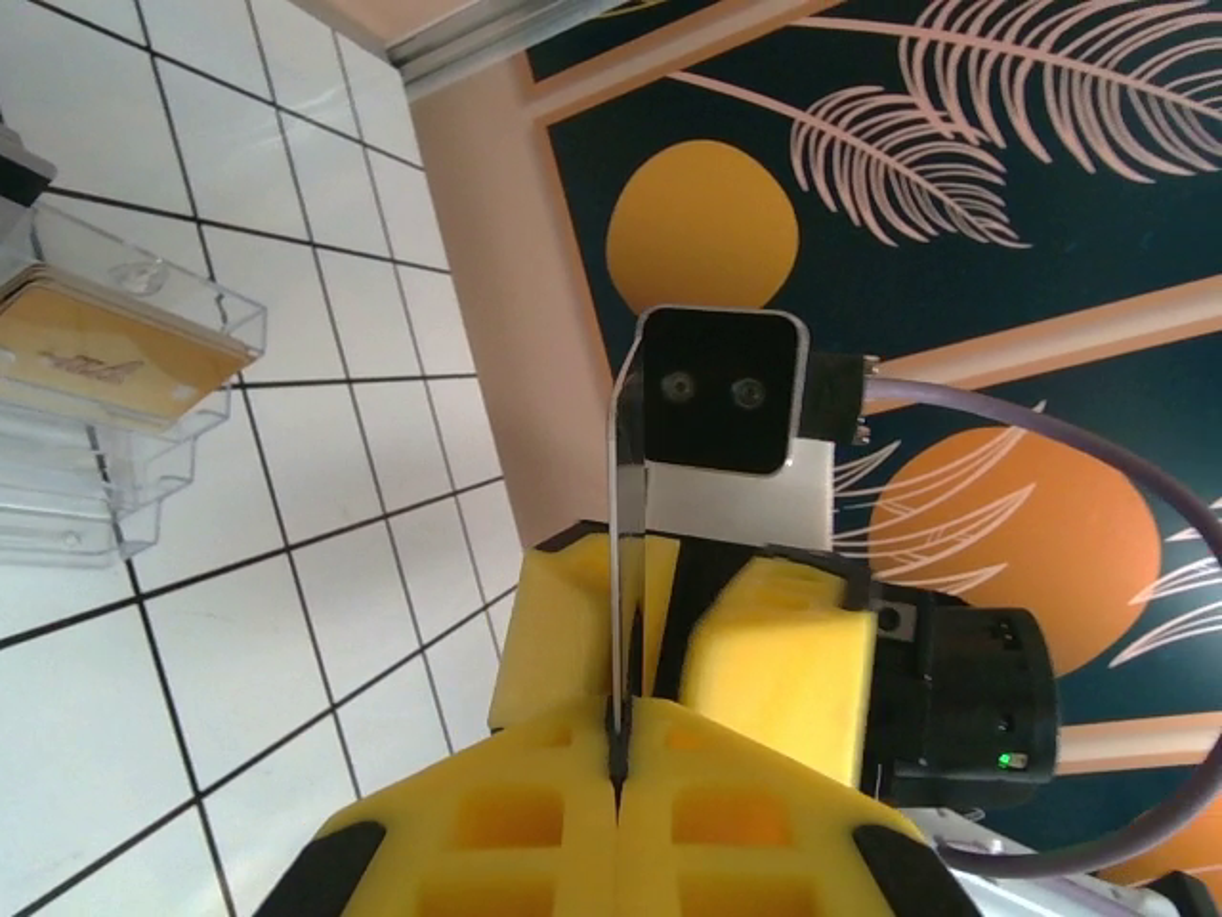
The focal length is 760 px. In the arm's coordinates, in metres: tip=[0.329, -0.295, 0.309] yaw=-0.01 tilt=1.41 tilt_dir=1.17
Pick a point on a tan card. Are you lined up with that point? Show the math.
Tan card: at (125, 342)
Where the gripper would land if lowered straight down: left of the picture
Error right in the picture ≈ 0.014 m
Error up in the picture ≈ 0.177 m
Picture right, in the arm's axes = (cos(yaw), sin(yaw)) = (cos(-0.01), sin(-0.01)) = (1.000, -0.010)
Picture up, in the arm's axes = (-sin(yaw), cos(yaw)) = (0.010, 1.000)
Move = error right × picture right + error up × picture up = 0.014 × (1.000, -0.010) + 0.177 × (0.010, 1.000) = (0.016, 0.177) m
New position = tip + move = (0.329, -0.295) + (0.016, 0.177) = (0.345, -0.118) m
Distance to move = √(0.016² + 0.177²) = 0.178 m
Lined up (within 0.02 m)? 0.178 ≥ 0.02, so no
